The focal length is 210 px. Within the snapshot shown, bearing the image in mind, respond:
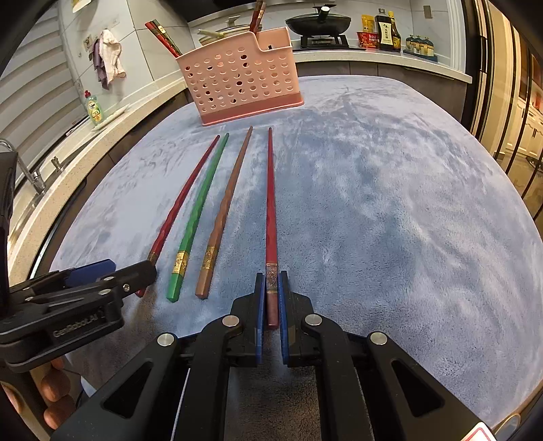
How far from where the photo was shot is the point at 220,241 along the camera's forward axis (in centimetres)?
15.4

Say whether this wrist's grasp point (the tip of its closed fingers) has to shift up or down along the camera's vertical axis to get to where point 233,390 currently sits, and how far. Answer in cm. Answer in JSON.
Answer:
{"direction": "down", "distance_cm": 5.0}

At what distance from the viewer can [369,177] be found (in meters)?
0.162

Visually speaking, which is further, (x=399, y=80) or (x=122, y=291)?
(x=399, y=80)

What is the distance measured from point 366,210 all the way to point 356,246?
0.032 m

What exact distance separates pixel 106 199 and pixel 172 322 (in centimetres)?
27.1

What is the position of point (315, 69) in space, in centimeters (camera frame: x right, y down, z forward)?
(16.3, -60.7, 62.6)

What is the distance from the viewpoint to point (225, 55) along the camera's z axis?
232 mm

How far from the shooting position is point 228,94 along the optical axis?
28.9 centimetres

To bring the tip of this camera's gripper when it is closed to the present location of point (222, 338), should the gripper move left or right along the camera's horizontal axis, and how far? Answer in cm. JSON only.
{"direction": "left", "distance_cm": 1.8}

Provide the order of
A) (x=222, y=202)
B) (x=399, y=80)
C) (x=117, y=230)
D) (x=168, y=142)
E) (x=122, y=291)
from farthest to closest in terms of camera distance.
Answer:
(x=399, y=80), (x=168, y=142), (x=117, y=230), (x=222, y=202), (x=122, y=291)

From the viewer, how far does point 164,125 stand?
44.2 centimetres

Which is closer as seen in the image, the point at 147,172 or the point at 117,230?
the point at 117,230

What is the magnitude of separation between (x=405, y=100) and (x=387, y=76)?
21.17 inches

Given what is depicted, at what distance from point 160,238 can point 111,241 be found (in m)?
0.090

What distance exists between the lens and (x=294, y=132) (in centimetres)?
23.9

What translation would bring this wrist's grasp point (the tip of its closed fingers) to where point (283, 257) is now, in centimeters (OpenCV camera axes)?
(0.6, -1.8, 0.6)

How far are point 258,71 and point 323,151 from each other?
0.188 metres

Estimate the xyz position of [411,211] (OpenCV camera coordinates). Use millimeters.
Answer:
(102, -12, 131)

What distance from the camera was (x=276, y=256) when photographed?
13.5cm

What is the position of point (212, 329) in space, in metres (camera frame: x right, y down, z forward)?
(-0.021, 0.036, 0.067)

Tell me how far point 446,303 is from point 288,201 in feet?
0.447

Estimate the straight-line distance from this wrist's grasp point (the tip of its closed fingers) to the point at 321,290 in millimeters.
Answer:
30

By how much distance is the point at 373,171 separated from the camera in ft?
0.545

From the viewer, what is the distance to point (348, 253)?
12.5 centimetres

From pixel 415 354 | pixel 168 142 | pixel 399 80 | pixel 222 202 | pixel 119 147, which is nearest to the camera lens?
pixel 415 354

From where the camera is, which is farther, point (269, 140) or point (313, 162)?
point (269, 140)
